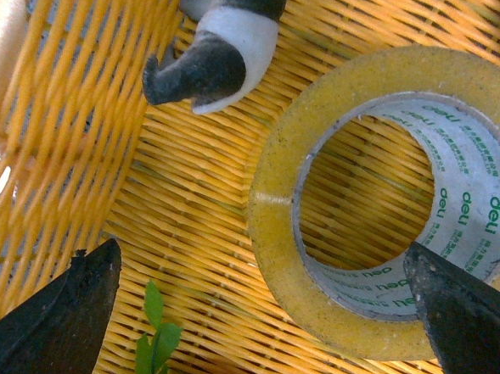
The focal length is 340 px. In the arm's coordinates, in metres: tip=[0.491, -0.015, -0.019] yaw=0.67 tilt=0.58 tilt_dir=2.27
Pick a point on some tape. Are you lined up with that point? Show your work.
Tape: pixel (438, 92)
Going straight down, the gripper lands at: (258, 248)
Error right in the picture ≈ 0.059 m
Error up in the picture ≈ 0.053 m
Picture right, in the arm's axes = (cos(yaw), sin(yaw)) = (cos(0.67), sin(0.67)) = (0.784, 0.621)
Picture up, in the arm's axes = (-sin(yaw), cos(yaw)) = (-0.621, 0.784)
Move = error right · picture right + error up · picture up = 0.059 · (0.784, 0.621) + 0.053 · (-0.621, 0.784) = (0.013, 0.078) m
Goal = tip + move = (0.491, -0.015) + (0.013, 0.078) = (0.504, 0.063) m
Length of the move = √(0.013² + 0.078²) = 0.079 m
Lined up (within 0.02 m)? 0.079 ≥ 0.02, so no
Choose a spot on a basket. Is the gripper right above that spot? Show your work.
Basket: pixel (95, 164)
Going straight down, the gripper lands at: (258, 248)
Error right in the picture ≈ -0.067 m
Error up in the picture ≈ 0.030 m
Picture right, in the arm's axes = (cos(yaw), sin(yaw)) = (cos(0.67), sin(0.67)) = (0.784, 0.621)
Picture up, in the arm's axes = (-sin(yaw), cos(yaw)) = (-0.621, 0.784)
Move = error right · picture right + error up · picture up = -0.067 · (0.784, 0.621) + 0.030 · (-0.621, 0.784) = (-0.071, -0.018) m
Goal = tip + move = (0.491, -0.015) + (-0.071, -0.018) = (0.420, -0.033) m
Length of the move = √((-0.071)² + (-0.018)²) = 0.073 m
Lined up (within 0.02 m)? 0.073 ≥ 0.02, so no
